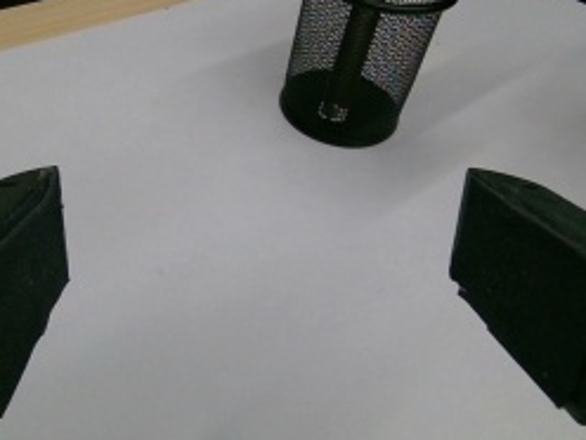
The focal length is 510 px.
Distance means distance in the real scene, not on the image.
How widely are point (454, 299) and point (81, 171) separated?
0.707ft

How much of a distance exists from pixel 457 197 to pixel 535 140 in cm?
9.9

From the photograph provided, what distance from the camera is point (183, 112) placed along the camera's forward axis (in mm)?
337

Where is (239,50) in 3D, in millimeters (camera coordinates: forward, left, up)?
(400, 43, 134)

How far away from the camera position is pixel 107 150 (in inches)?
11.80

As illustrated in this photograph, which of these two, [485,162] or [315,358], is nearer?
[315,358]

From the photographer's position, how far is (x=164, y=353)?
22.4 centimetres

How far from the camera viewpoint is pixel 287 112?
1.143ft

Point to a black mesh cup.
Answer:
[365, 43]

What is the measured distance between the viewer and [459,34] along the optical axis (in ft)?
1.565

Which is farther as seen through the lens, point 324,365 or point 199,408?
point 324,365

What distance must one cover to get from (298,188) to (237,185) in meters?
0.037

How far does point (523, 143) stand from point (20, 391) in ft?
1.144

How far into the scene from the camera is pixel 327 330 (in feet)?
0.818

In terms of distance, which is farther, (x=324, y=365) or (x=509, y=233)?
(x=324, y=365)

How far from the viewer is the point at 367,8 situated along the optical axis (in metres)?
0.271

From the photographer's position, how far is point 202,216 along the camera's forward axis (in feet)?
0.922

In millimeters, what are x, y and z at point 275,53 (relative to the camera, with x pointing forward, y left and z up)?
(405, 15, 133)
